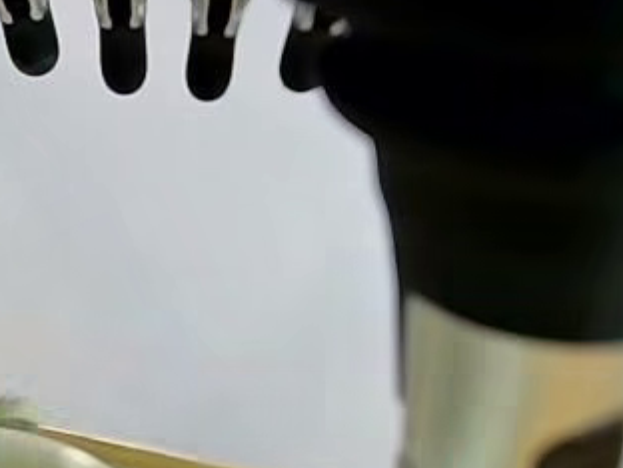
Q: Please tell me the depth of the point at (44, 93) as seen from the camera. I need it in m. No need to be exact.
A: 0.25
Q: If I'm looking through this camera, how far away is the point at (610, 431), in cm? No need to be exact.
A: 9
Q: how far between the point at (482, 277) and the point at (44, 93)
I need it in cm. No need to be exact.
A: 23
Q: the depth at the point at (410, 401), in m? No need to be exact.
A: 0.08
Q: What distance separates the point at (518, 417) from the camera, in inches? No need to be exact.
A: 3
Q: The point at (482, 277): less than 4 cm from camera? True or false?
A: false
